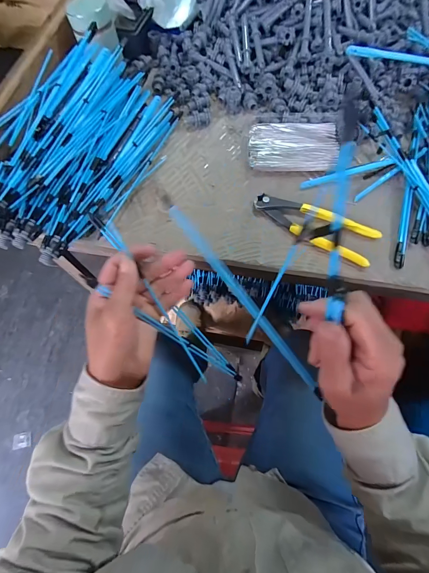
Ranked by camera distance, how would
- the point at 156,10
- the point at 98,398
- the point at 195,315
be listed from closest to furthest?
the point at 98,398 < the point at 156,10 < the point at 195,315

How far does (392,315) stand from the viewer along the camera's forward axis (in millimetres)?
776

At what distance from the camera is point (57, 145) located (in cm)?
39.0

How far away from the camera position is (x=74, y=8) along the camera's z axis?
45.0 centimetres

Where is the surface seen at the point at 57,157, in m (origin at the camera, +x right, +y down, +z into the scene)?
(-0.202, -0.166, 0.394)

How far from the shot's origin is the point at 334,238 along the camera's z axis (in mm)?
407

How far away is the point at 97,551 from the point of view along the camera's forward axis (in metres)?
0.276

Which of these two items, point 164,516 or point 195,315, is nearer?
point 164,516

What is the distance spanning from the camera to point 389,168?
43.7cm

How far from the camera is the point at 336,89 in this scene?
474mm

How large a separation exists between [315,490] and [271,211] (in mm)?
399

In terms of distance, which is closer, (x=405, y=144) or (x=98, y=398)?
(x=98, y=398)

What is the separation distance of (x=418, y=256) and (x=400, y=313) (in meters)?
0.421

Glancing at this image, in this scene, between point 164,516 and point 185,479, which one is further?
point 185,479

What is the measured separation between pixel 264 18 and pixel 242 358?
89.8 centimetres

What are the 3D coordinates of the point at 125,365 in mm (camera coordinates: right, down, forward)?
(-78, 69, 276)

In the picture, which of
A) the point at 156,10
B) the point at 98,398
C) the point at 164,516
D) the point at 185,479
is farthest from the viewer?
the point at 156,10

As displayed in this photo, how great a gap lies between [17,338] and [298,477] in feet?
3.619

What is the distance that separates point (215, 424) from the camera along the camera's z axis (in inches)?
39.77

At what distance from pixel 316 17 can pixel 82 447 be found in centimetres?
65.2

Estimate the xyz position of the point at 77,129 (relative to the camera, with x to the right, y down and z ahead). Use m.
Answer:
(-0.181, -0.209, 0.404)

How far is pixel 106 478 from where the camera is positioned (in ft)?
0.924

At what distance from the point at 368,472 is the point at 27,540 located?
0.289 metres
